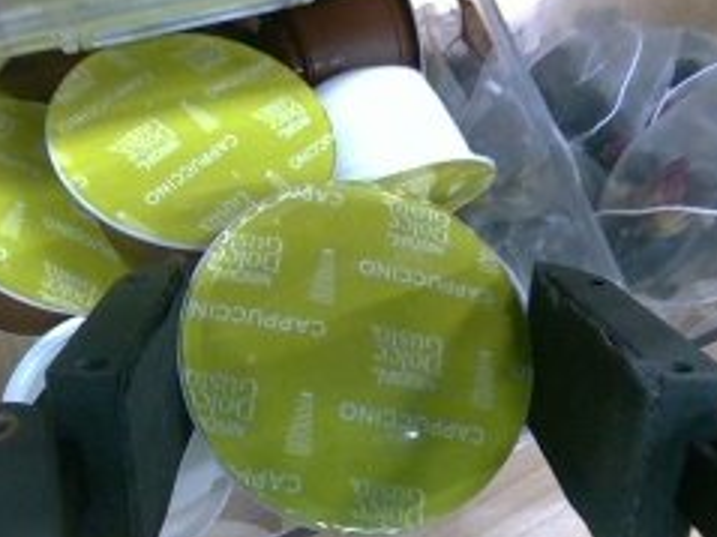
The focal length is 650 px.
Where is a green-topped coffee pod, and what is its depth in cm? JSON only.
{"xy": [355, 337], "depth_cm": 8.8}
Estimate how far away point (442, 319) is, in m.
0.091
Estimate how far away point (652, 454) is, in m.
0.071
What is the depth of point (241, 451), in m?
0.082
